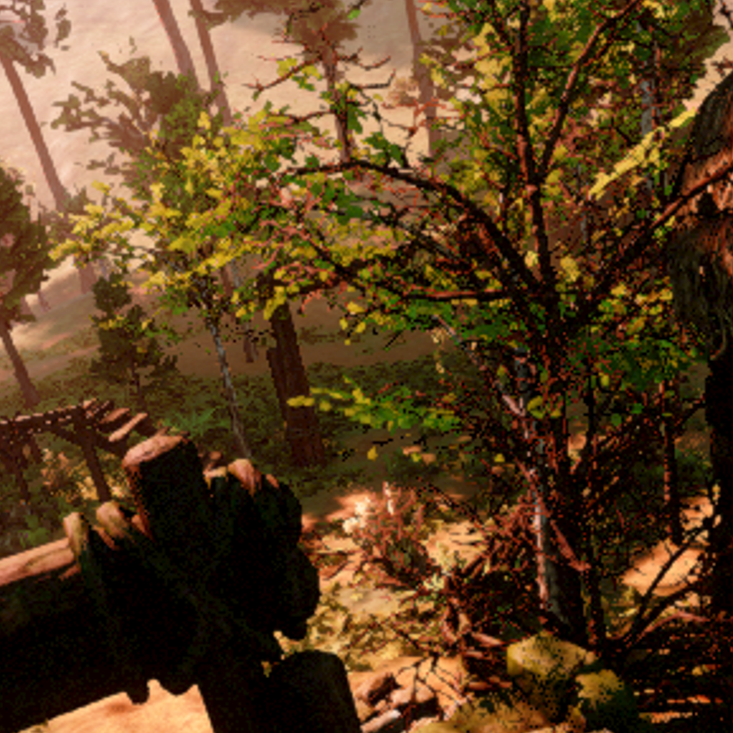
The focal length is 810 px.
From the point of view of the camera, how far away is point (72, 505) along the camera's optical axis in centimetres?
1383

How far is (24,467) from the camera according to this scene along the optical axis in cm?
1920

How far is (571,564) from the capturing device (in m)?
4.12

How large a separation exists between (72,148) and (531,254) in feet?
224

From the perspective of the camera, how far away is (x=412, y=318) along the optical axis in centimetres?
744

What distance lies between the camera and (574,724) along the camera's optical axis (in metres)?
3.36

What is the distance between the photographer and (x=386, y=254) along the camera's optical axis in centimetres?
691

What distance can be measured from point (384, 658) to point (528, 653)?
14.0 feet

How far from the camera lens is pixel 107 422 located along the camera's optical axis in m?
13.6

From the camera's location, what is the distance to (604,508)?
10359 mm

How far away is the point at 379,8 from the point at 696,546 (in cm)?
7761

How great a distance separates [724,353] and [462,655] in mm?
2834

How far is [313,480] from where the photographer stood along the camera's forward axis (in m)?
14.1

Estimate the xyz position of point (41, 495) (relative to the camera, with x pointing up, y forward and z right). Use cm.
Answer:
(-249, 1486, -611)

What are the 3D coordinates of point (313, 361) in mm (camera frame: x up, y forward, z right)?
(-88, 25753, -1694)

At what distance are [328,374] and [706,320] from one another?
18.9 metres

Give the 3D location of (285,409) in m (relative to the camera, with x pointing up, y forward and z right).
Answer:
(-0.88, 14.55, -1.46)

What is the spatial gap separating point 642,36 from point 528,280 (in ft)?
7.05
